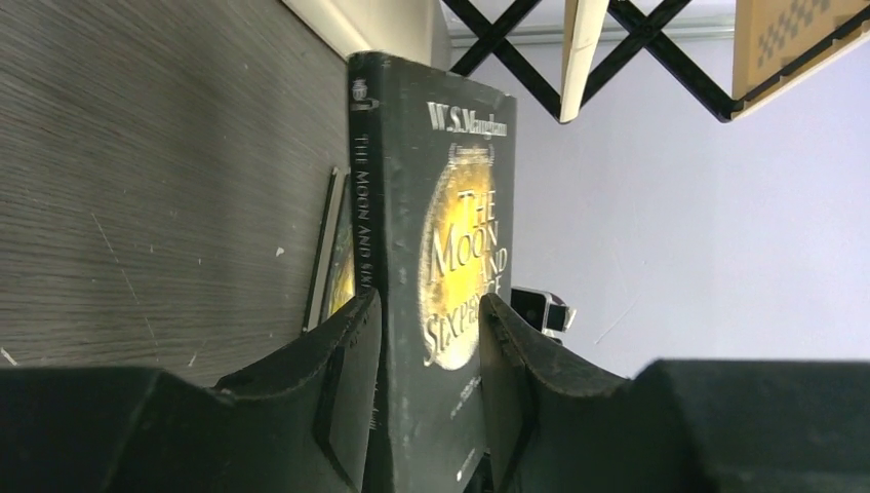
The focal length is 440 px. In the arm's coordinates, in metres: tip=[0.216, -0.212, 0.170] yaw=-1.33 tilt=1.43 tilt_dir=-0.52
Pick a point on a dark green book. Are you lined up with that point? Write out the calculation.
Dark green book: pixel (433, 122)
Spot straight below the gripper: (57, 287)
Offset right in the picture ~ 0.029 m
Offset up in the picture ~ 0.066 m
Picture right, in the arm's axes = (cos(yaw), sin(yaw)) = (cos(-1.33), sin(-1.33)) = (0.238, -0.971)
Picture up, in the arm's axes = (-sin(yaw), cos(yaw)) = (0.971, 0.238)
Move = offset right * picture right + offset up * picture up = 0.029 * (0.238, -0.971) + 0.066 * (0.971, 0.238) = (0.071, -0.012) m
Goal = tip + move = (0.216, -0.212) + (0.071, -0.012) = (0.287, -0.224) m
Length of the move = sqrt(0.071**2 + (-0.012)**2) = 0.072 m
Lined up (within 0.02 m)? 0.072 >= 0.02, so no
